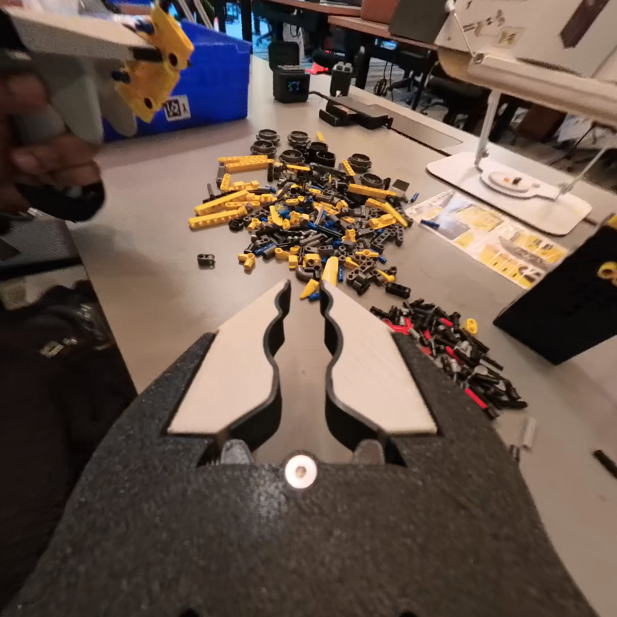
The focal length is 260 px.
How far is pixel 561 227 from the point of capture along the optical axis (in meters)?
0.36

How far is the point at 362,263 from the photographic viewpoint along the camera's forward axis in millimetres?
252

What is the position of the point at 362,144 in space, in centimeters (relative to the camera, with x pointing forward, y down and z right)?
(47.9, -30.4, 10.0)

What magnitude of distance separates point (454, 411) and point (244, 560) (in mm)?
57

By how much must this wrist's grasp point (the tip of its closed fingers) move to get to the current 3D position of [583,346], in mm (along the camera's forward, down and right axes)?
(43, 43, 208)

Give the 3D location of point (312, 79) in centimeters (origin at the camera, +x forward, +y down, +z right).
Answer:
(74.7, -66.0, 1.1)

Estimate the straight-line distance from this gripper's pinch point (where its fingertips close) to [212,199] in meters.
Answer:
0.22

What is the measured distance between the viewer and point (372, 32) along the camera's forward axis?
5.150ft

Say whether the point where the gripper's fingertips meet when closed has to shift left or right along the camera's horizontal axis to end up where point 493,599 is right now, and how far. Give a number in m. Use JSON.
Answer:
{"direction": "right", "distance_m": 0.027}

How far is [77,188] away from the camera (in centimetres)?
21.9

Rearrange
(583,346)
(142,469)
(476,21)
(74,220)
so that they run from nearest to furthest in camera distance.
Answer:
1. (142,469)
2. (583,346)
3. (74,220)
4. (476,21)

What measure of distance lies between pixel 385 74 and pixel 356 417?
194.85 inches

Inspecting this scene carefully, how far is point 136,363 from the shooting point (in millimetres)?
178

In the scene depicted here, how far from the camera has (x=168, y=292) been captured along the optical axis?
0.22m

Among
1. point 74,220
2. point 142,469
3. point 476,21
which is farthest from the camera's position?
point 476,21

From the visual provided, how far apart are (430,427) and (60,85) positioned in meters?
0.26

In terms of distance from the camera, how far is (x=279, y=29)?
2.54 metres

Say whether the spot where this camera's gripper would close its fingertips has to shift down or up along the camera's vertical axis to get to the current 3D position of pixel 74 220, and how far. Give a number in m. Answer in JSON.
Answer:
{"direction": "up", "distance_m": 0.064}

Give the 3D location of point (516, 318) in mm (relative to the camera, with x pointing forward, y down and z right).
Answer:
(221, 8, 178)

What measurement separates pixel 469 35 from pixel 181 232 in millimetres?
421

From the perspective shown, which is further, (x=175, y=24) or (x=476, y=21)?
(x=476, y=21)

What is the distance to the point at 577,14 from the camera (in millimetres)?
255

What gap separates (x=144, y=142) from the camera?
15.22 inches

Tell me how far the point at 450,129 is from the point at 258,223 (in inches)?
22.97

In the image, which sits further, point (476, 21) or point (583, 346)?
point (476, 21)

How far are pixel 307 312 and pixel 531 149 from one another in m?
4.00

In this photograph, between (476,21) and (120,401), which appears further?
(476,21)
